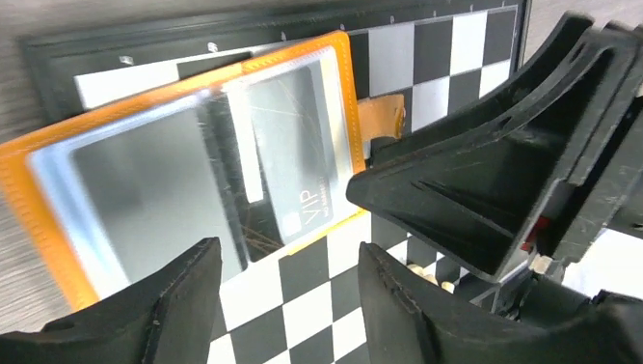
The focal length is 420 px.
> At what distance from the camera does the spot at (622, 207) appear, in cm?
Somewhere near 16.6 centimeters.
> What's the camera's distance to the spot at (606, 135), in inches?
I'd estimate 5.7 inches.
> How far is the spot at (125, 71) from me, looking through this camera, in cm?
Somewhere near 15.4 centimeters.
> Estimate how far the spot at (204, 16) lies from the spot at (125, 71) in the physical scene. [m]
Roughly 0.039 meters in a straight line.
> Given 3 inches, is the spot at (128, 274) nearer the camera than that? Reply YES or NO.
NO.
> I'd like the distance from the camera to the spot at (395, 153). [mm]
The camera is 230 millimeters from the spot at (395, 153).
